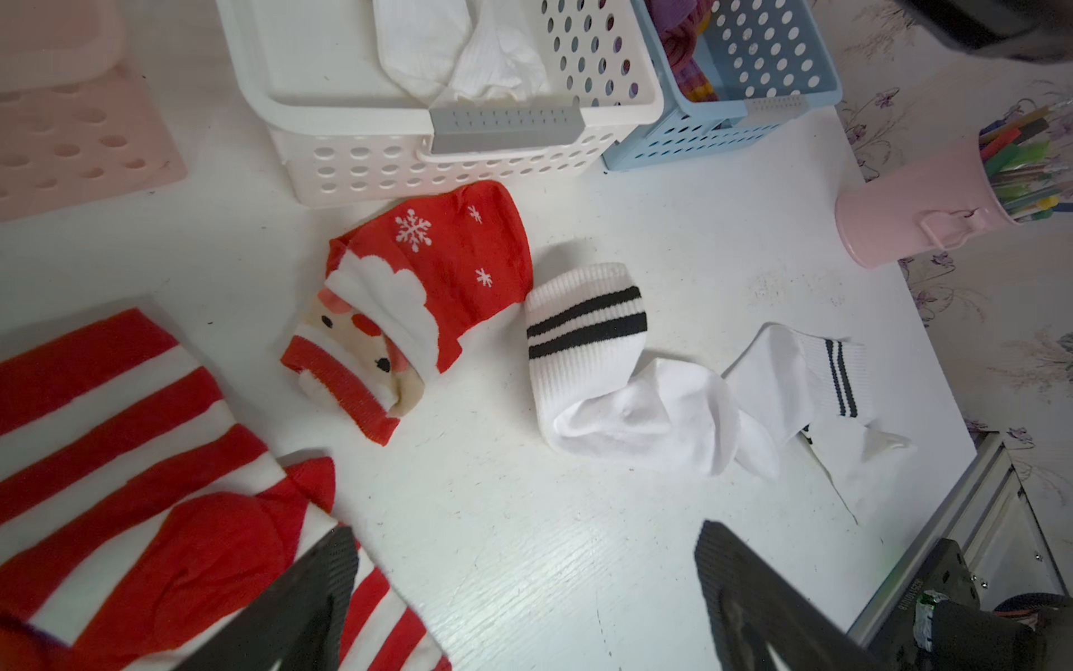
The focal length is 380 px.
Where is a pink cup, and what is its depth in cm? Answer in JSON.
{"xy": [918, 211], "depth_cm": 37.5}
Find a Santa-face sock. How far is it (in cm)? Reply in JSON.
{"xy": [426, 271], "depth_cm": 21.8}
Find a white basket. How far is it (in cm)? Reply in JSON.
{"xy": [352, 129], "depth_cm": 14.4}
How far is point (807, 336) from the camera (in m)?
0.370
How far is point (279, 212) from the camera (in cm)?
20.4
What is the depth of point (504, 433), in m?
0.232
